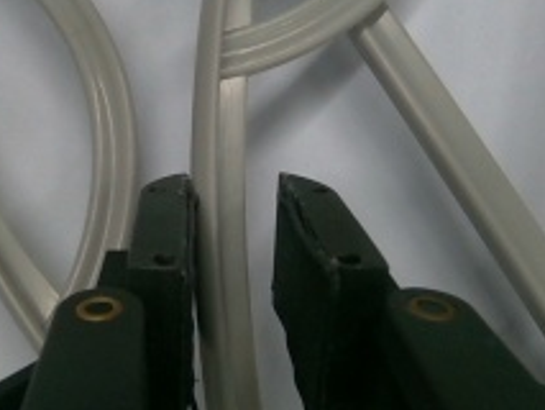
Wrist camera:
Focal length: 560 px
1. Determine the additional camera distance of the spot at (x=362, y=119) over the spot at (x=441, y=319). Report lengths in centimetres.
6.4
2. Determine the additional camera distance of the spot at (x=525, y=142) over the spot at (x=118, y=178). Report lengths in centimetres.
2.3
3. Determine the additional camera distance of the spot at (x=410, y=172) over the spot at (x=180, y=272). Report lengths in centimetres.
6.3
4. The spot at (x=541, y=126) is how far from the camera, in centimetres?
14.2
